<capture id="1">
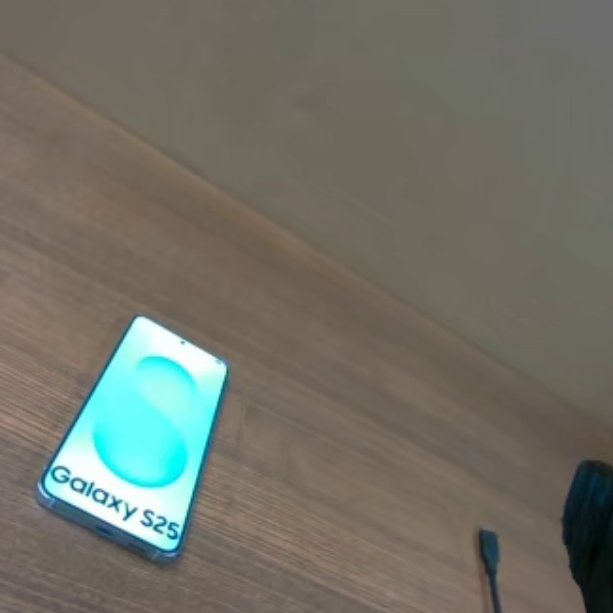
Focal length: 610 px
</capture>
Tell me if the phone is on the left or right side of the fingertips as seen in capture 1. Left.
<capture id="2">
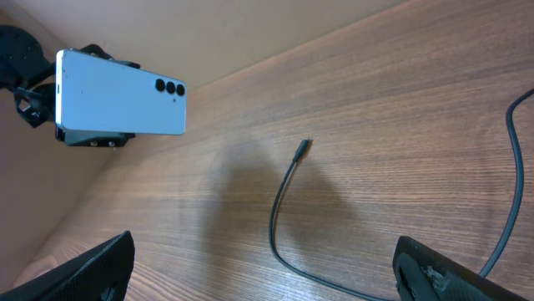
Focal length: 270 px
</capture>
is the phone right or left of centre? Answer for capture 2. Left.
